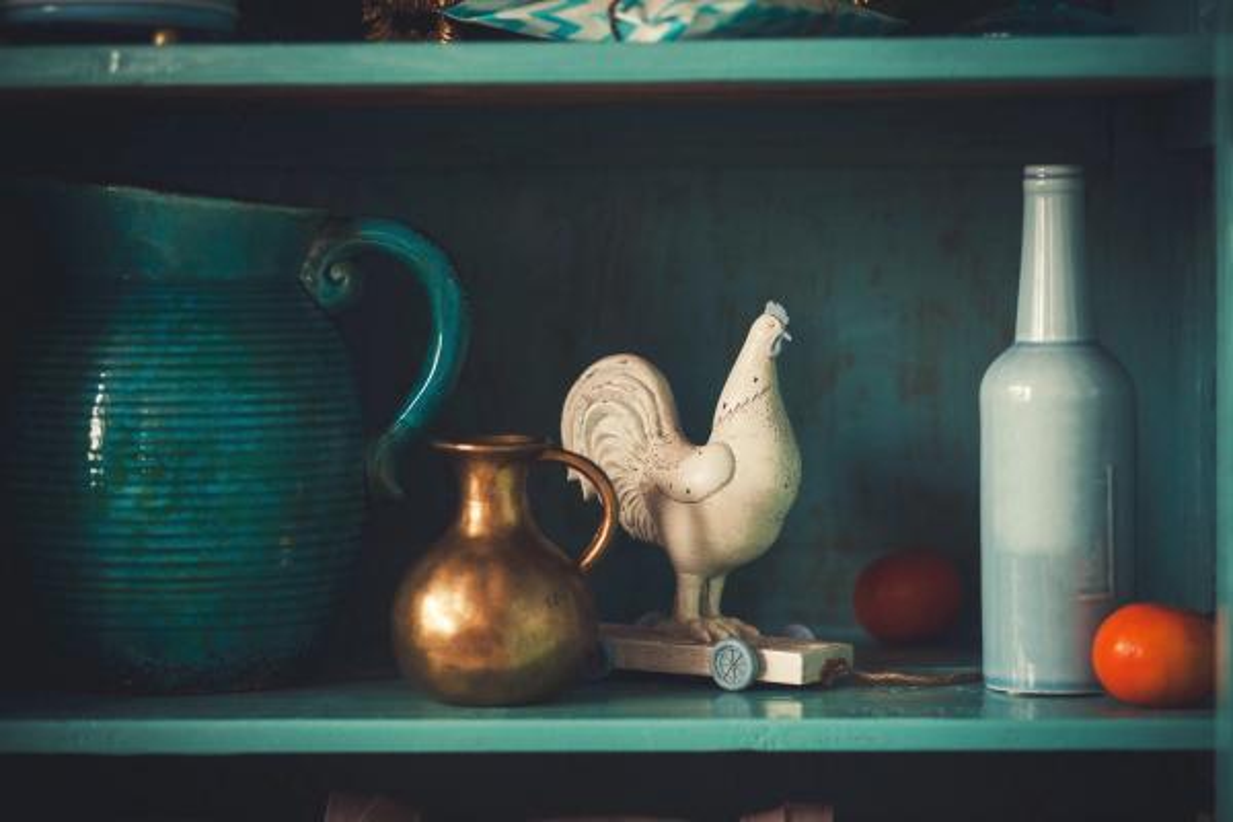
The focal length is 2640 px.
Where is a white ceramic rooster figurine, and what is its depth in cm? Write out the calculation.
Location: (689, 475)
Opposite edges: (644, 360), (734, 636)
Apparent size = sqrt((734 - 644)^2 + (636 - 360)^2) = 290 px
Physical size: about 16.0 cm
Depth = focal length * physical size / apparent size = 2640 * 16.0 / 290 = 145.7 cm
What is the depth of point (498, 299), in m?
1.599
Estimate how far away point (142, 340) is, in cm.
140.4
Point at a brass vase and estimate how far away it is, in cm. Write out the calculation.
Location: (500, 586)
Opposite edges: (475, 703), (531, 438)
Apparent size = sqrt((531 - 475)^2 + (703 - 438)^2) = 271 px
Physical size: about 14.2 cm
Depth = focal length * physical size / apparent size = 2640 * 14.2 / 271 = 138.3 cm
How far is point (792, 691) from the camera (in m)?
1.446
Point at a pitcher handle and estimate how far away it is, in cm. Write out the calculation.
Location: (440, 305)
Opposite edges: (370, 218), (401, 494)
Apparent size = sqrt((401 - 370)^2 + (494 - 218)^2) = 278 px
Physical size: about 15.3 cm
Depth = focal length * physical size / apparent size = 2640 * 15.3 / 278 = 145.3 cm
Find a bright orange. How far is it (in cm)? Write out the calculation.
Location: (1155, 656)
Opposite edges: (1092, 646), (1213, 664)
Apparent size = sqrt((1213 - 1092)^2 + (664 - 646)^2) = 122 px
Physical size: about 6.3 cm
Depth = focal length * physical size / apparent size = 2640 * 6.3 / 122 = 136.3 cm
